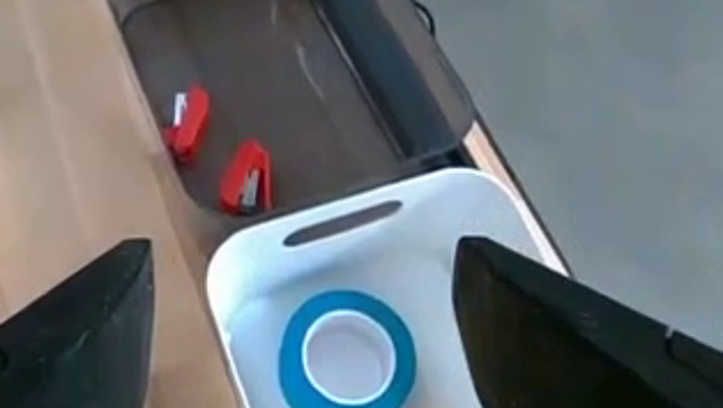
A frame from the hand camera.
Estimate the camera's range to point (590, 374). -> Around 3.0 inches.
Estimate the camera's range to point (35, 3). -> Around 16.5 inches.
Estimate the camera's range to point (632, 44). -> Around 66.0 inches.
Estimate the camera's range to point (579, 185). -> Around 59.0 inches.
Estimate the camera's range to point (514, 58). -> Around 63.0 inches.
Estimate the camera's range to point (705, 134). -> Around 63.3 inches.
